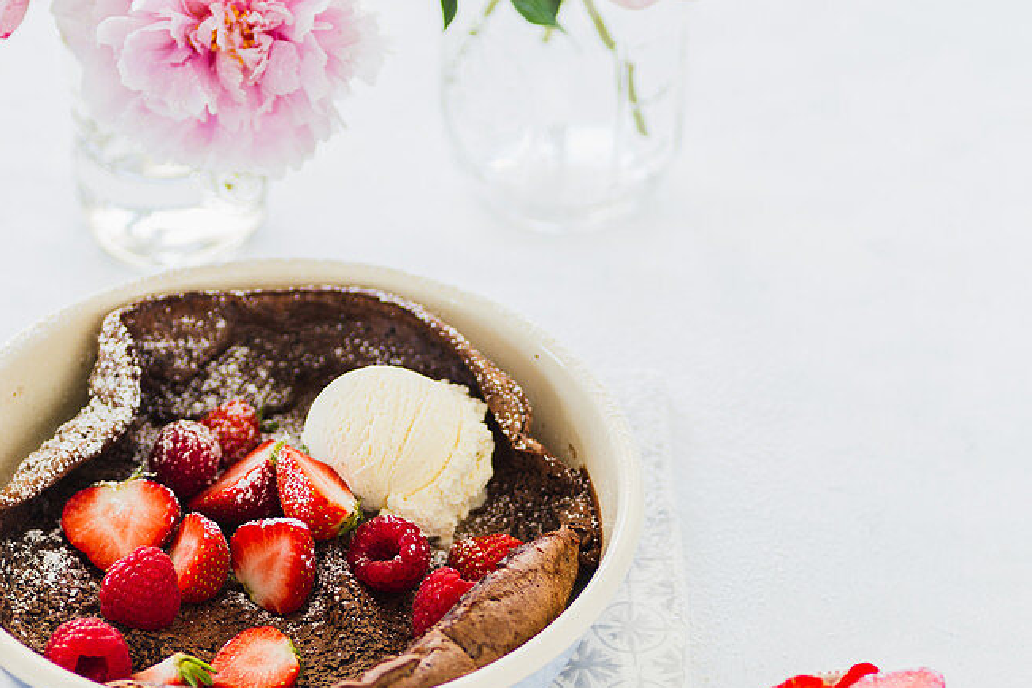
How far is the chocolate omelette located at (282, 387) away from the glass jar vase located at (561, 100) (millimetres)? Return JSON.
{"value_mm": 195}
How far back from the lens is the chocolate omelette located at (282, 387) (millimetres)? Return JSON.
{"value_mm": 880}
